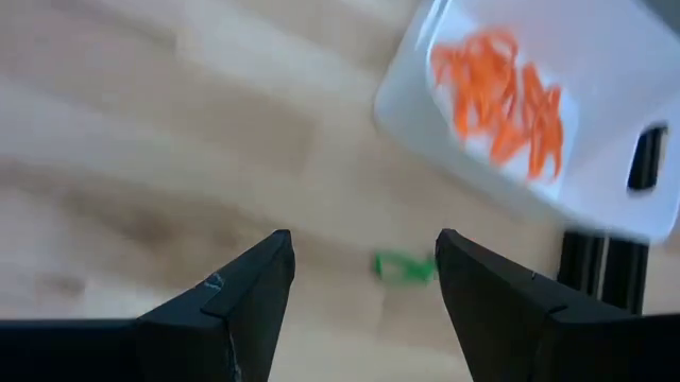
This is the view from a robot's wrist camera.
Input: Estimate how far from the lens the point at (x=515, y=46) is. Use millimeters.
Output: About 279 millimeters
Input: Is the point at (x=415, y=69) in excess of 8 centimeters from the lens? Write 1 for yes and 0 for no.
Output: 1
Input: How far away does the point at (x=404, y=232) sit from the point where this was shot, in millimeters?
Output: About 243 millimeters
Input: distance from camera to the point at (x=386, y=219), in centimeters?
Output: About 24.0 centimeters
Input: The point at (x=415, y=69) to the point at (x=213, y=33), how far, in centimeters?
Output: About 12.7 centimeters
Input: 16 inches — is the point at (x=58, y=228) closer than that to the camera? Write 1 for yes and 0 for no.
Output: 1
